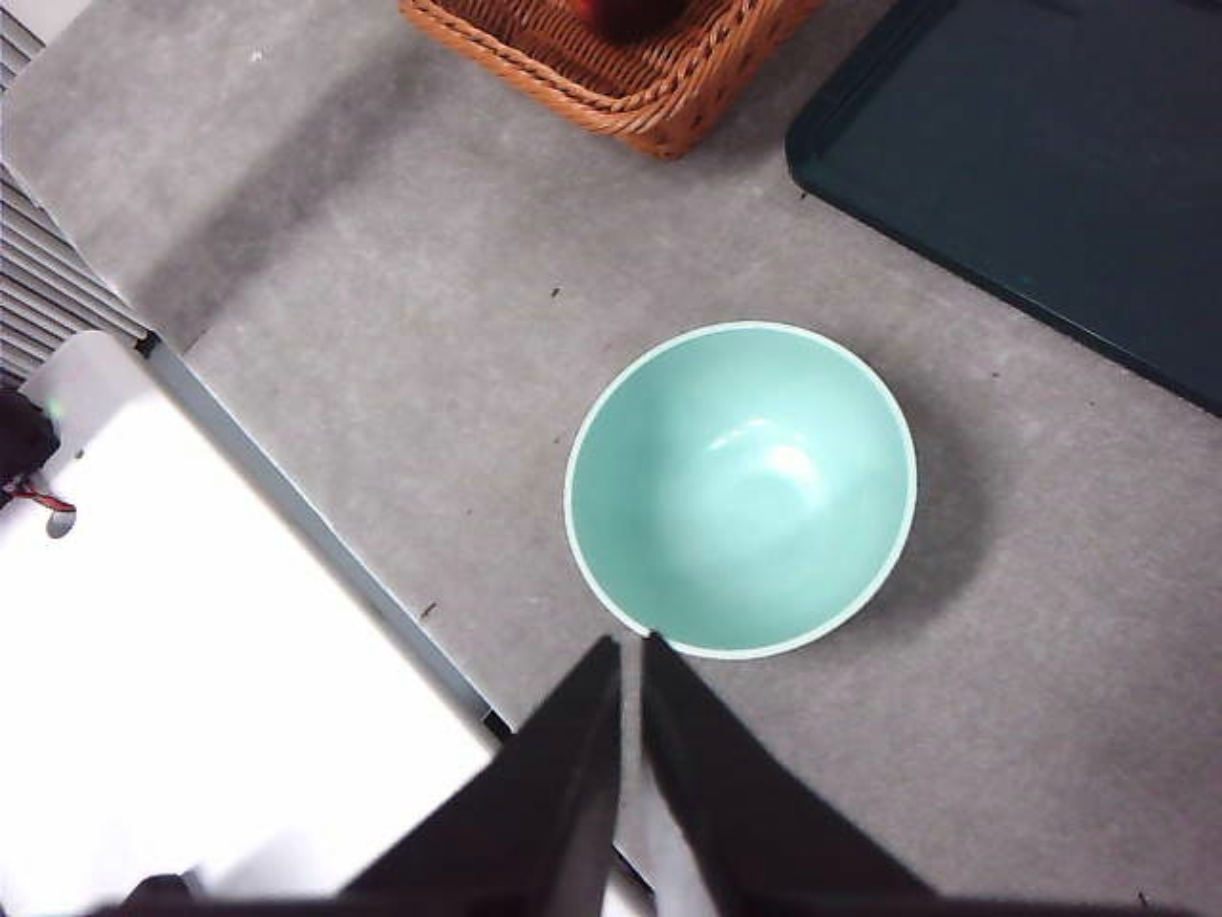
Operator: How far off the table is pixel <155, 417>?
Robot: 0.0cm
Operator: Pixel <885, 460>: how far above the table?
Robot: 1.8cm
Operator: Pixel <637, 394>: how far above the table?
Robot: 3.2cm
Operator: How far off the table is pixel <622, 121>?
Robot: 6.2cm
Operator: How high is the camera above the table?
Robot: 32.7cm
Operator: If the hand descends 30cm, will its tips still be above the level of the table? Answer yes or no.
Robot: no
